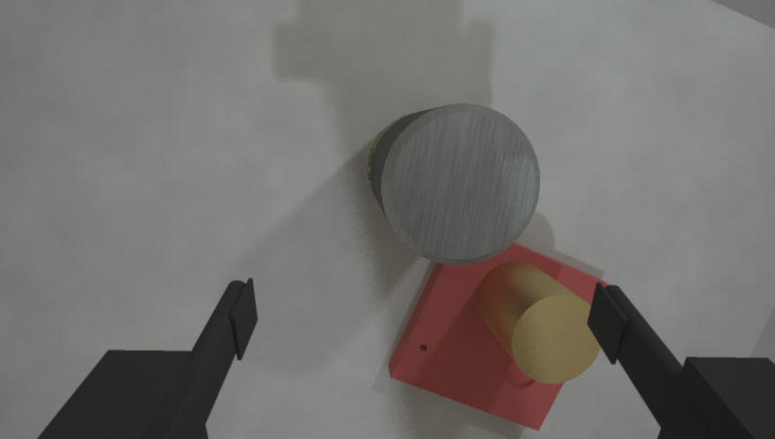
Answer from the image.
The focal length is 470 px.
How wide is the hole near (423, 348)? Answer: about 0.5 cm
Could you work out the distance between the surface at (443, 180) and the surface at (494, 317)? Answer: about 11.3 cm
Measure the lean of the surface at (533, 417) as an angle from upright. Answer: about 90 degrees
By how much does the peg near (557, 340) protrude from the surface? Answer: about 6.8 cm
